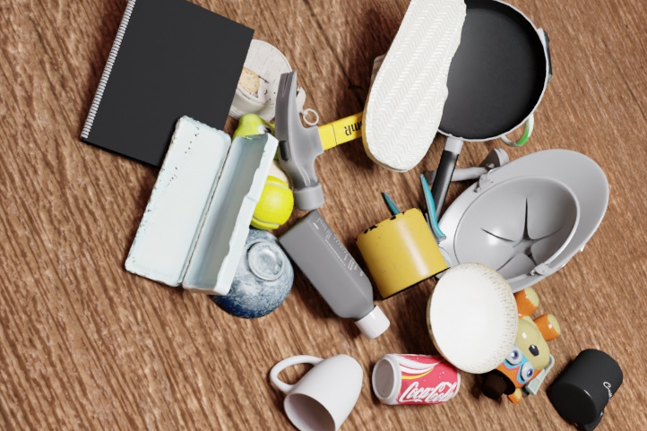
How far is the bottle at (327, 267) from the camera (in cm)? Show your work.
Edges: (295, 222), (381, 335)
Actual size ≈ 17.7 cm
Size in pixels = √((381 - 295)² + (335 - 222)²) = 142 px
Focal length ≈ 820 px
Distance = focal length · actual size / size in pixels = 820 · 17.7 / 142 = 102.2 cm
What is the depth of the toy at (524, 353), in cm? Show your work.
Edges: (533, 289), (490, 398)
Actual size ≈ 16.7 cm
Size in pixels = √((533 - 490)² + (398 - 289)²) = 117 px
Distance = focal length · actual size / size in pixels = 820 · 16.7 / 117 = 117.0 cm
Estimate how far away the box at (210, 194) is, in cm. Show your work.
Edges: (220, 130), (170, 286)
Actual size ≈ 18.8 cm
Size in pixels = √((220 - 170)² + (286 - 130)²) = 164 px
Distance = focal length · actual size / size in pixels = 820 · 18.8 / 164 = 94.0 cm
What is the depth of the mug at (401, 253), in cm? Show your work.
Edges: (367, 268), (434, 236)
Actual size ≈ 10.0 cm
Size in pixels = √((434 - 367)² + (268 - 236)²) = 74 px
Distance = focal length · actual size / size in pixels = 820 · 10.0 / 74 = 110.8 cm
